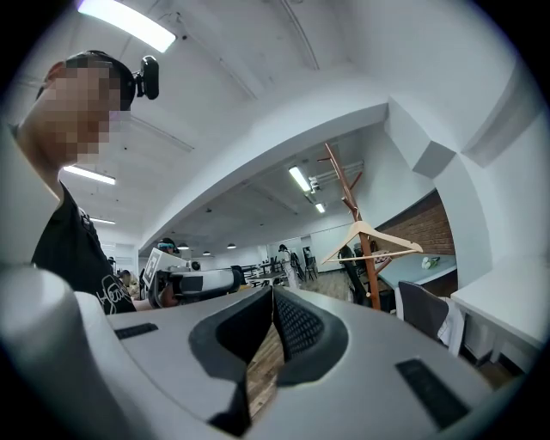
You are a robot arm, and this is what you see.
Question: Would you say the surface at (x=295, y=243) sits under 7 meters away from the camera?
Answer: yes

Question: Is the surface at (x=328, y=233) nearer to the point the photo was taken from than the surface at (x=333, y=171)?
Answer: no

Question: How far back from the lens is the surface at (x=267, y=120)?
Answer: Roughly 1.2 meters.

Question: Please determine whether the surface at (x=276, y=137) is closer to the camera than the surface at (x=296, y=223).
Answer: yes

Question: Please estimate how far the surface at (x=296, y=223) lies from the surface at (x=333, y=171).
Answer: Roughly 2.9 meters.

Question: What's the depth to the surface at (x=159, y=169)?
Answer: I'd say 2.2 meters.

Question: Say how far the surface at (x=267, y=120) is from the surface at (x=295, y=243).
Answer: It comes to 4.7 meters.

